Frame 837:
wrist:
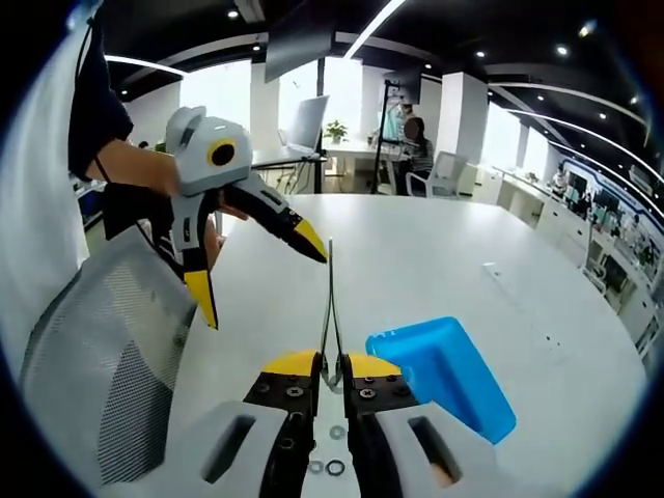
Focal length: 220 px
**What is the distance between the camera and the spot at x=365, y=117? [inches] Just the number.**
133

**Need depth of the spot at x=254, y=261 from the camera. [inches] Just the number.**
16

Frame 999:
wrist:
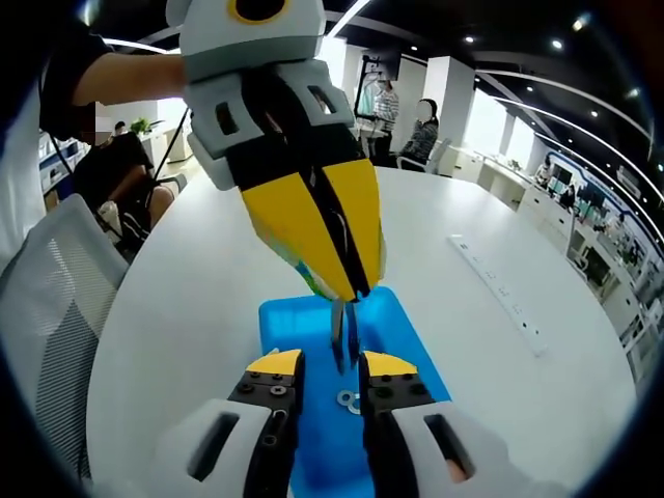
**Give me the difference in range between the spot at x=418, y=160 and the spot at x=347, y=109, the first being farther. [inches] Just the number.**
70

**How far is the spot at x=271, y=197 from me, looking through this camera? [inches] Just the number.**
3

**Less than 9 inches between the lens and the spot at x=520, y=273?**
no

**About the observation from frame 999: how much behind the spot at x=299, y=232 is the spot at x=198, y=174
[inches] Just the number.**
18

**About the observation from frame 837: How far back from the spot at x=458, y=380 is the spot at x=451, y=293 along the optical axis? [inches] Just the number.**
6

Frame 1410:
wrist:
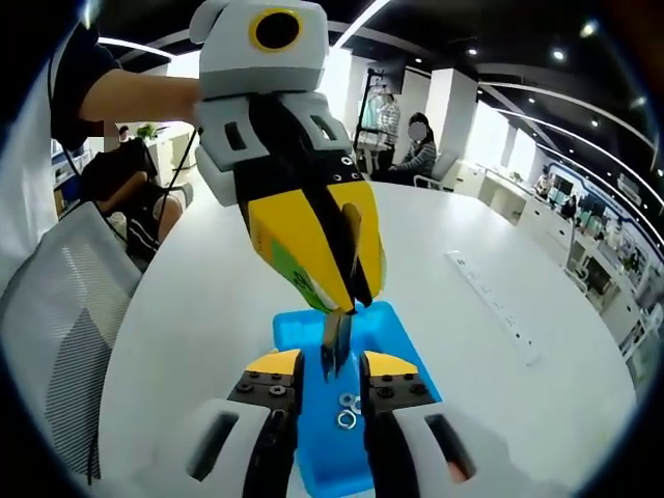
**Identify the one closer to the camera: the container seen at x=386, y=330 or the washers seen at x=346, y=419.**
washers

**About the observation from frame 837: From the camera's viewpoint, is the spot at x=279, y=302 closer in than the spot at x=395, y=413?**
no

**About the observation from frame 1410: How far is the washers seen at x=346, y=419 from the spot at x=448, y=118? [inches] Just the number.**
169

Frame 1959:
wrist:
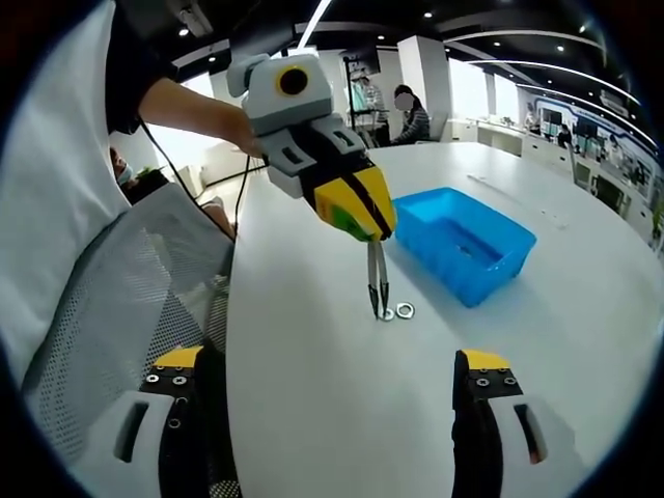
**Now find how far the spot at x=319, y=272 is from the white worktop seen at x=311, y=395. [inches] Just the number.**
6

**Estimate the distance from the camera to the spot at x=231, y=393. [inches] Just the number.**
6

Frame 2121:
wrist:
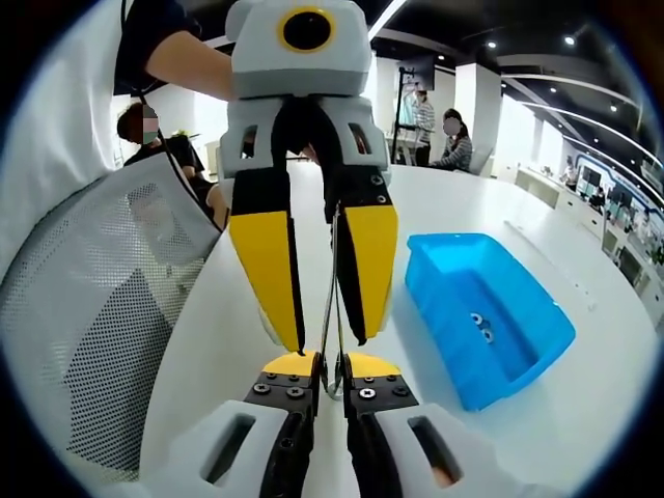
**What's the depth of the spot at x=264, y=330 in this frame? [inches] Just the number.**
7

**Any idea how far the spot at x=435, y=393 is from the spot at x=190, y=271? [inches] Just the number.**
12

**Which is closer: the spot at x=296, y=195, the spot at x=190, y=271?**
spot at x=190, y=271

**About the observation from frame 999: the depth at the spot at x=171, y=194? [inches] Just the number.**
24

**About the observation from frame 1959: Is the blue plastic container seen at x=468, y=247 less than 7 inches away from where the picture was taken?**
no

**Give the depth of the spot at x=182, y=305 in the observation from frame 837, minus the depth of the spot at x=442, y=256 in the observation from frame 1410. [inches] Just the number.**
-6

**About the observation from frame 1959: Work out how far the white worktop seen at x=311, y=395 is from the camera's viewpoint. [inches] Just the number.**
6

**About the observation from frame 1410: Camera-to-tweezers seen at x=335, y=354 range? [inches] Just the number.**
4

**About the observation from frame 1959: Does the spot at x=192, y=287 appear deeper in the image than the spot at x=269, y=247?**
no

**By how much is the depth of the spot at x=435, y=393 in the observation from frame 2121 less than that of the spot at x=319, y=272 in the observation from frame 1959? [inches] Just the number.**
5

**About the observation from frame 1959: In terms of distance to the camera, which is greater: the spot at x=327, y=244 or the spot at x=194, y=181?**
spot at x=194, y=181

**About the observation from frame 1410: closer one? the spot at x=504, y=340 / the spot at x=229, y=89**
spot at x=229, y=89

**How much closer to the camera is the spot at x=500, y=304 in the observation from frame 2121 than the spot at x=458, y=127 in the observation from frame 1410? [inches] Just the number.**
113

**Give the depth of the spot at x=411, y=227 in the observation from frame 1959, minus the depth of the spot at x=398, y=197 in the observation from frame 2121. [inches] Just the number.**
-8

